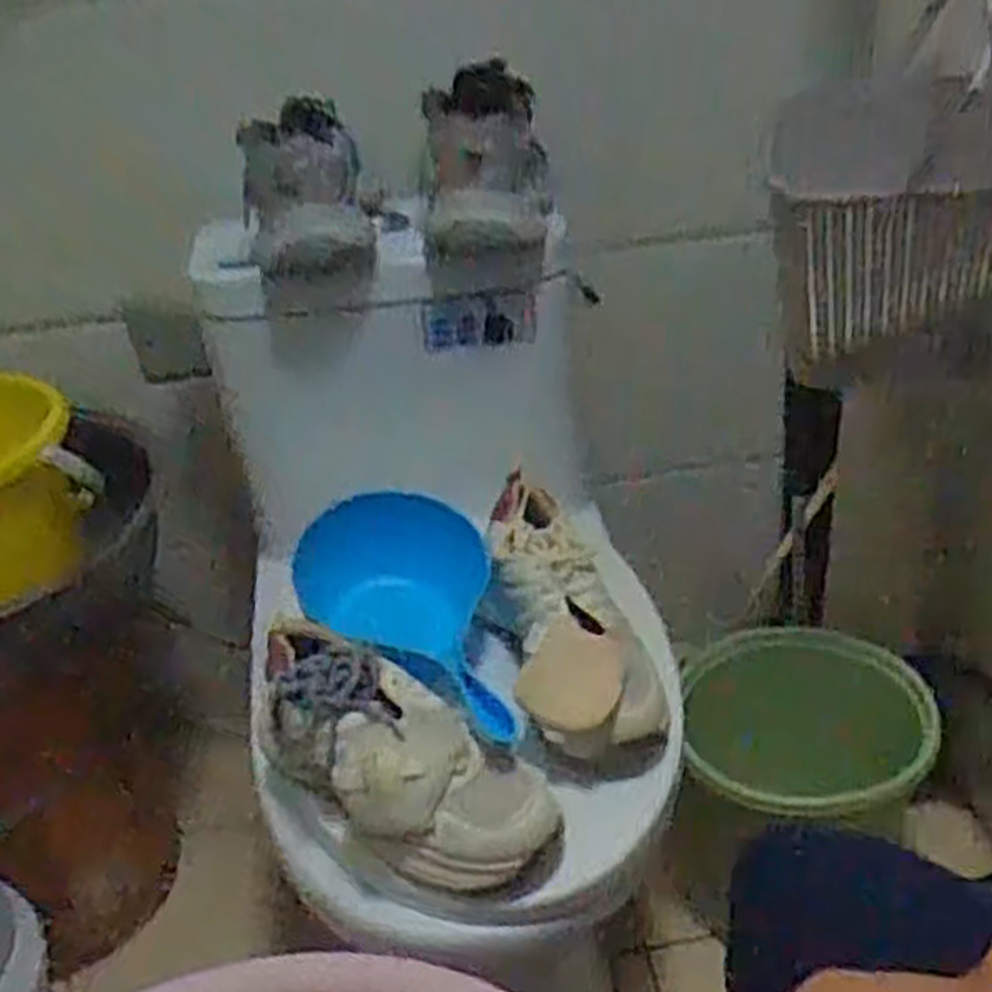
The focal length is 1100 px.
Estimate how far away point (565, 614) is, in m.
0.858
